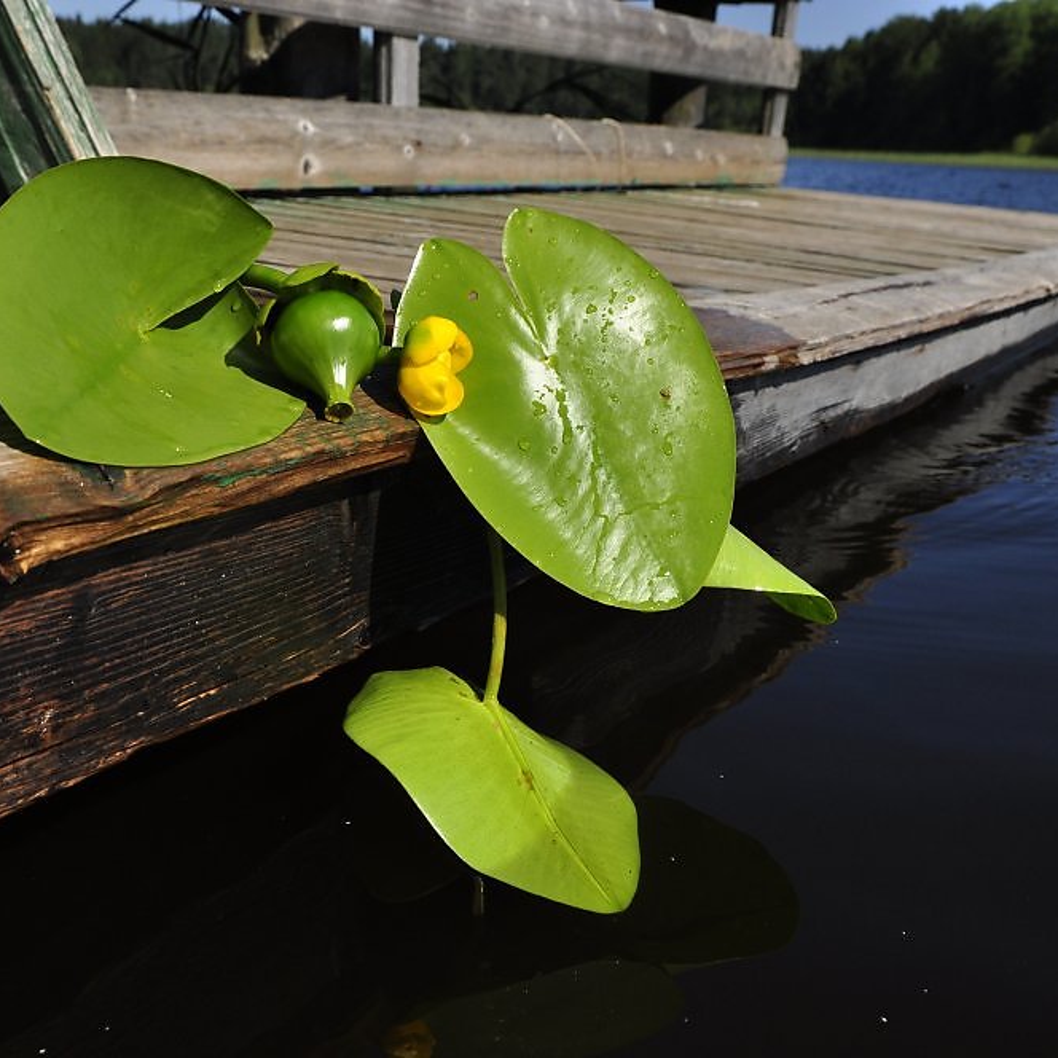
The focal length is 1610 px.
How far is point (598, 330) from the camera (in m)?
0.715
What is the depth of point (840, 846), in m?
0.692
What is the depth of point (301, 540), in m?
0.714
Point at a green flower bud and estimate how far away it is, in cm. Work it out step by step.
Pixel: (324, 344)
Edge pixels: (295, 297), (351, 411)
Size in the image = sqrt((351 - 295)^2 + (411 - 297)^2) = 127 px
Physical size ≈ 5.2 cm
Distance = focal length * physical size / size in the image = 1610 * 5.2 / 127 = 65.9 cm
